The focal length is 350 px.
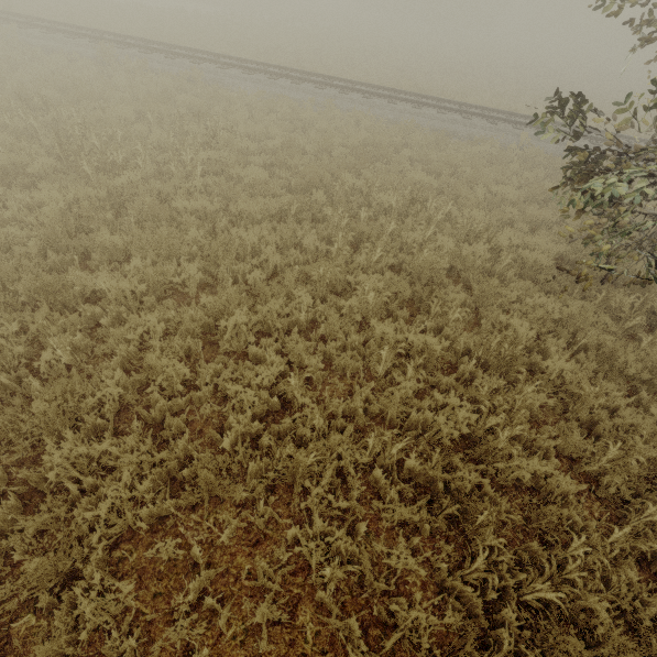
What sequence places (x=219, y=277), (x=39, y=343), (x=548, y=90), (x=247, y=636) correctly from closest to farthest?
(x=247, y=636) → (x=39, y=343) → (x=219, y=277) → (x=548, y=90)

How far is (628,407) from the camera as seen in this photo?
5114mm

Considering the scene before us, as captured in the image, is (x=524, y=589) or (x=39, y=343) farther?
(x=39, y=343)

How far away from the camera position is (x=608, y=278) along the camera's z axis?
561cm

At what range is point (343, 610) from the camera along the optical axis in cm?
333

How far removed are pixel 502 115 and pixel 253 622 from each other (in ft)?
65.6

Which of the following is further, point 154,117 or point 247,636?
point 154,117

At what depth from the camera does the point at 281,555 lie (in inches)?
138

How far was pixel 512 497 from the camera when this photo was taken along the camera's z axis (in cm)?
433

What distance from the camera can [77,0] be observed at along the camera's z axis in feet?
90.5

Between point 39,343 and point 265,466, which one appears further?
point 39,343

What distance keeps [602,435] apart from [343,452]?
12.3 feet

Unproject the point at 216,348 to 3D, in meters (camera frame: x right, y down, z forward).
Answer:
(-1.71, 0.30, 5.33)

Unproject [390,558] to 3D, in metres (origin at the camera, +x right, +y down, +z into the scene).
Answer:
(0.64, 2.40, 3.69)

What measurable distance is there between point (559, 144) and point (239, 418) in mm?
17017

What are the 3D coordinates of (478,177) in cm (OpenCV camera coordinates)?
(461, -465, 1094)

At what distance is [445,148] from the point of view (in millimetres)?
13548

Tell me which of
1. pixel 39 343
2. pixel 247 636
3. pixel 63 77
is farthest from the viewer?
pixel 63 77

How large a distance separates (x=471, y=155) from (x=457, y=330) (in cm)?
939

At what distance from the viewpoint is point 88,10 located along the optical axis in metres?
24.6

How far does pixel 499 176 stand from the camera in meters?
11.9

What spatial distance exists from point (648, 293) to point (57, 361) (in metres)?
9.83
